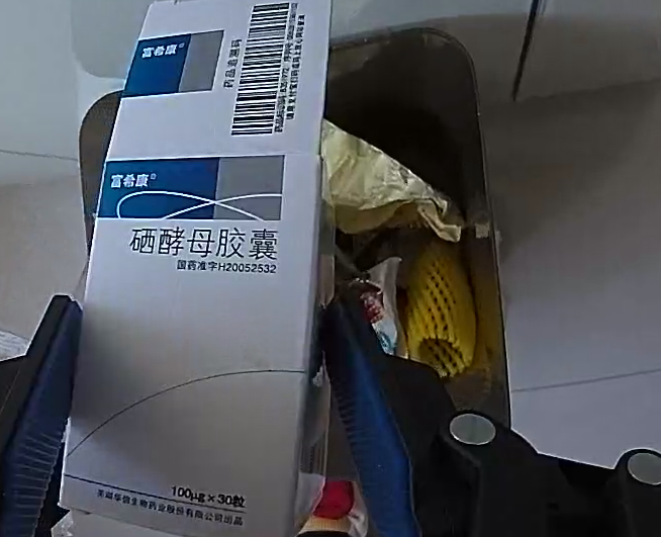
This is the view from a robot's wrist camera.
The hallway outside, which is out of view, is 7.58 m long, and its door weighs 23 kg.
Is the spot at (547, 271) at less than 30 cm from the camera? Return JSON.

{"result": false}

How far is the spot at (160, 489) from me, looking through this camera, in centimeters? Return JSON.

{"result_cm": 10.2}

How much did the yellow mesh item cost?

The photo doesn't show what it cost, so I can't tell.

From the camera's point of view, is the medicine box seen at (199, 305) more than 5 cm away? Return JSON.

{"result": true}

the depth at the spot at (191, 376), in centimeters? Return JSON.

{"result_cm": 10.5}

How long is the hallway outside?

The hallway outside is 7.58 m long.

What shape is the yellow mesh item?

It is roughly a rounded tube with an open end.

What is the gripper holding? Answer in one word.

Box

